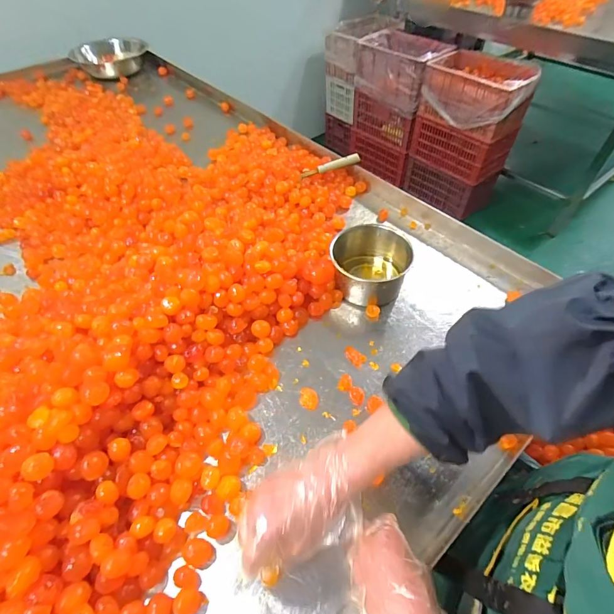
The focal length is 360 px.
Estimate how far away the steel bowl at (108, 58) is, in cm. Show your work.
Endpoints: (68, 54), (144, 54)
Actual size ~ 30.2 cm
Apparent size = 144 - 68 = 76 px
Distance from the camera = focal length * actual size / apparent size = 360 * 30.2 / 76 = 143.1 cm
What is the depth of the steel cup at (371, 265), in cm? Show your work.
Endpoints: (329, 255), (414, 255)
Actual size ~ 16.4 cm
Apparent size = 414 - 329 = 85 px
Distance from the camera = focal length * actual size / apparent size = 360 * 16.4 / 85 = 69.5 cm
